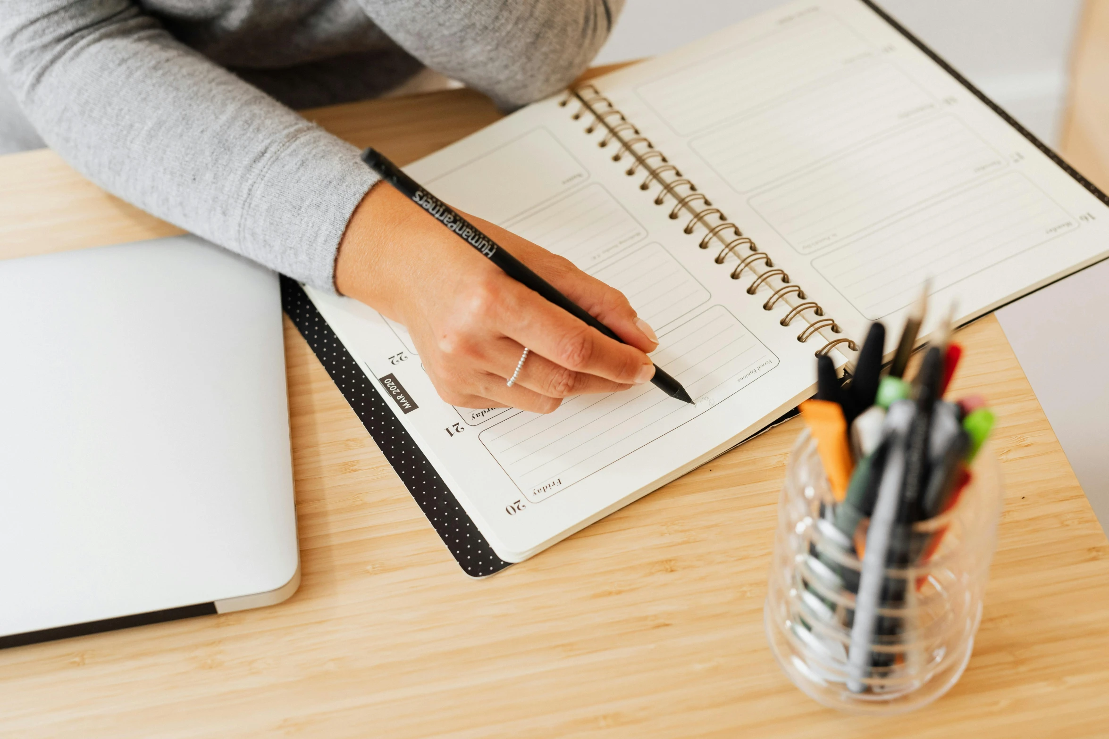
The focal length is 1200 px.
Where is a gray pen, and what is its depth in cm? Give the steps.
Location: (878, 546)
Opposite edges: (852, 690), (905, 400)
Apparent size = sqrt((905 - 852)**2 + (690 - 400)**2) = 295 px
Real size ~ 9.5 cm
Distance from the camera = focal length * real size / apparent size = 1200 * 9.5 / 295 = 38.6 cm
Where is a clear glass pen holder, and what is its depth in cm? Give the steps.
Location: (901, 607)
Opposite edges: (783, 667), (1000, 501)
Apparent size = sqrt((1000 - 783)**2 + (667 - 501)**2) = 273 px
Real size ~ 9.8 cm
Distance from the camera = focal length * real size / apparent size = 1200 * 9.8 / 273 = 43.1 cm
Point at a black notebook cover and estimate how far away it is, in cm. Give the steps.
Location: (391, 438)
Opposite edges: (281, 278), (489, 573)
Apparent size = sqrt((489 - 281)**2 + (573 - 278)**2) = 361 px
Real size ~ 16.0 cm
Distance from the camera = focal length * real size / apparent size = 1200 * 16.0 / 361 = 53.2 cm
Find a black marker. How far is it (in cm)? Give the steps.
Location: (501, 257)
Opposite edges: (362, 153), (692, 401)
Apparent size = sqrt((692 - 362)**2 + (401 - 153)**2) = 413 px
Real size ~ 17.2 cm
Distance from the camera = focal length * real size / apparent size = 1200 * 17.2 / 413 = 50.0 cm
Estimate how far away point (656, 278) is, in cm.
56.7
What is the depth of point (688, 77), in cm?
66.2
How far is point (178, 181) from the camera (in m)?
0.583
